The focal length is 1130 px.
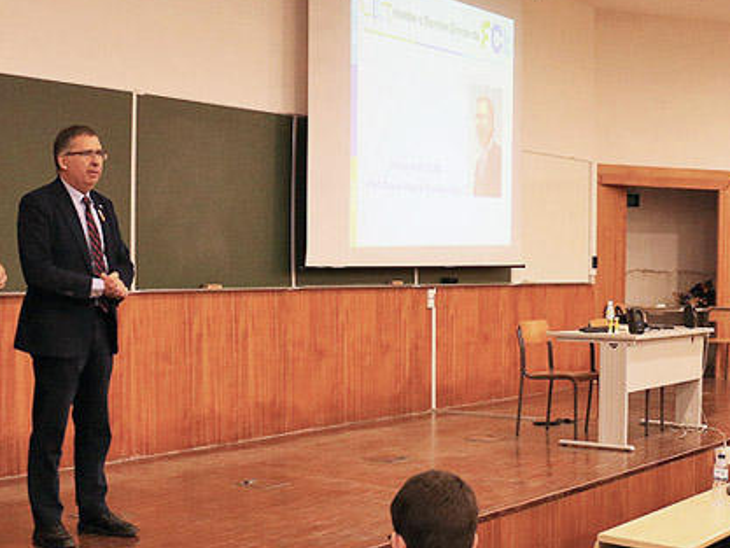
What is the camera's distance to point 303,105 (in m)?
7.56

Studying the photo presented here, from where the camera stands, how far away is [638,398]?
31.5 feet

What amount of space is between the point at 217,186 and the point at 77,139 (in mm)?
2917

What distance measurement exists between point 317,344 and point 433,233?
147 cm

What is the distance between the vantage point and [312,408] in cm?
757

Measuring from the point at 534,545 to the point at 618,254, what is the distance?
6417 mm

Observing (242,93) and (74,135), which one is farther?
(242,93)

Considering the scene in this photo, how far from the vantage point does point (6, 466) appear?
5.56m

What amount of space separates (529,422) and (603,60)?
4648 mm

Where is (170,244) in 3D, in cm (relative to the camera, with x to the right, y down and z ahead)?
(-113, -17, 658)

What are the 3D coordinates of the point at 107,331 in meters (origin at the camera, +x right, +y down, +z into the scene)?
(-0.96, 0.21, 4.18)

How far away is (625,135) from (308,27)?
16.0ft

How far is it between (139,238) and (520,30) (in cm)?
440

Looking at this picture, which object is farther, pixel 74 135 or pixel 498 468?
pixel 498 468

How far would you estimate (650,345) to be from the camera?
7.00 metres

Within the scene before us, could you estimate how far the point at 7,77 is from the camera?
5634mm

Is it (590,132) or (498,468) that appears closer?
(498,468)

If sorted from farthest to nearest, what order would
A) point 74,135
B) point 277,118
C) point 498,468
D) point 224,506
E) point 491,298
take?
1. point 491,298
2. point 277,118
3. point 498,468
4. point 224,506
5. point 74,135

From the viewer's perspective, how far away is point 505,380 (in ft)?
31.5

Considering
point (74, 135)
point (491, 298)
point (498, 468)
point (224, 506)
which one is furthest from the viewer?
point (491, 298)

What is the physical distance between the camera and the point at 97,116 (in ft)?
20.0

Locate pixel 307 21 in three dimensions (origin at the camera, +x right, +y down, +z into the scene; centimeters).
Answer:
(-38, -167, 754)

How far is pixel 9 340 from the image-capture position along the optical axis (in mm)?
5611
